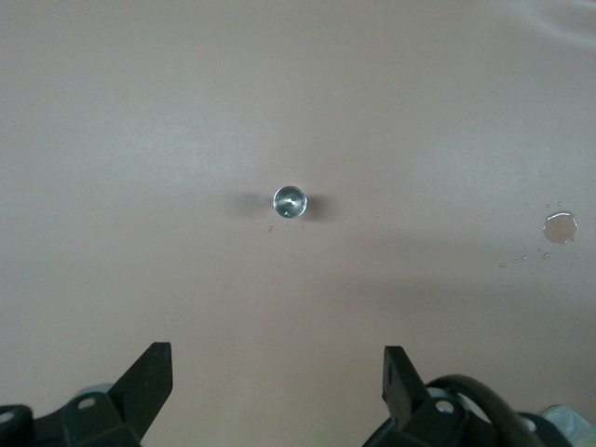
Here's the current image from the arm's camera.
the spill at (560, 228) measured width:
5.8 cm
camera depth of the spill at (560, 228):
64.4 cm
